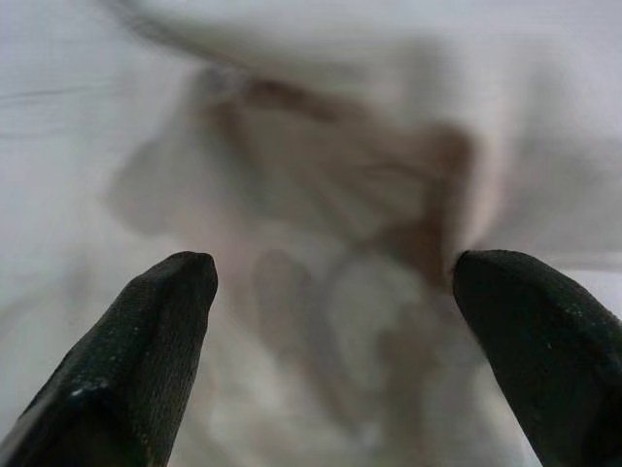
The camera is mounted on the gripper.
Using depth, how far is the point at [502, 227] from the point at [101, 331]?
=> Approx. 9.2 centimetres
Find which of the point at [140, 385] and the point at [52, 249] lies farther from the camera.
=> The point at [52, 249]
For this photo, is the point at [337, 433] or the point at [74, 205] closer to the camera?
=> The point at [337, 433]
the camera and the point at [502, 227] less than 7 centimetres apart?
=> No
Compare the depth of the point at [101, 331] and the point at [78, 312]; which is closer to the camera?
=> The point at [101, 331]
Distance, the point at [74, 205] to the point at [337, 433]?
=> Approx. 12.0 centimetres
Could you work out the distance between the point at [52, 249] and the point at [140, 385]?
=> Approx. 10.1 centimetres
